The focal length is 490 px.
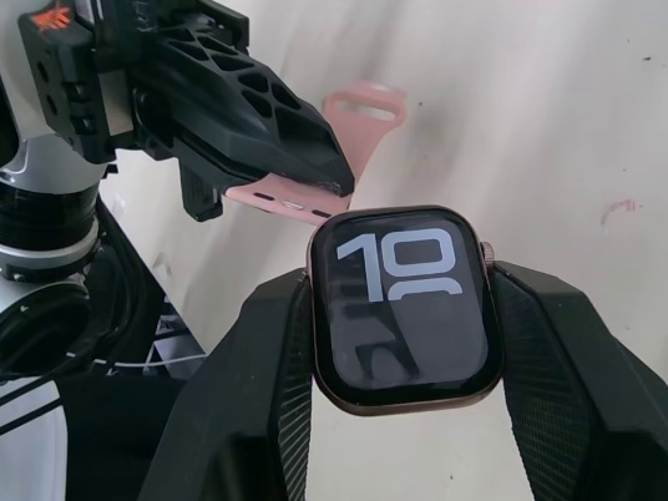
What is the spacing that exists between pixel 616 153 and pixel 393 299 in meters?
0.10

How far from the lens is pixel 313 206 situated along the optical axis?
0.379ft

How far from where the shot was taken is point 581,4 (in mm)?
157

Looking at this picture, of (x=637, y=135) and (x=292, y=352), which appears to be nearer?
(x=292, y=352)

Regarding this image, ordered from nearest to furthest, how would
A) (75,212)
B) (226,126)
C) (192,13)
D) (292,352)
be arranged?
1. (292,352)
2. (226,126)
3. (192,13)
4. (75,212)

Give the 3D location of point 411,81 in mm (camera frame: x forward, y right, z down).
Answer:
(212, 34, -74)

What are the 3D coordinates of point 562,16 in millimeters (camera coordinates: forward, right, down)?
(161, 78, -80)

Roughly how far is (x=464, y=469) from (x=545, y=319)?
111 mm

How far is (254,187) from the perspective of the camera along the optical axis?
11.9cm

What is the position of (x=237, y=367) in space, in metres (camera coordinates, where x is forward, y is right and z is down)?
(0.067, -0.013, 0.016)

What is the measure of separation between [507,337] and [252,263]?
0.719 ft

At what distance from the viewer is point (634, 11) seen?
14.4cm

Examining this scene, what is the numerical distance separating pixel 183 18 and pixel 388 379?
0.403ft

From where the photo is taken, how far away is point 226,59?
0.12 metres

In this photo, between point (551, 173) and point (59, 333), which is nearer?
point (551, 173)

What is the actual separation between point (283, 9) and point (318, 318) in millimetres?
274

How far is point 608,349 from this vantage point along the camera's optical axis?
64 mm

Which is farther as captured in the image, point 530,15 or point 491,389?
point 530,15

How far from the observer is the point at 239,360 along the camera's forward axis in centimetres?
6.8

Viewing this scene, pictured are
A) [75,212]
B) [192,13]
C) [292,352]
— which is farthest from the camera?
[75,212]

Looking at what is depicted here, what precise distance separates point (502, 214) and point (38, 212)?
23.0 centimetres

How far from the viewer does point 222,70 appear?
0.12 metres

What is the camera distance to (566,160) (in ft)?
0.51
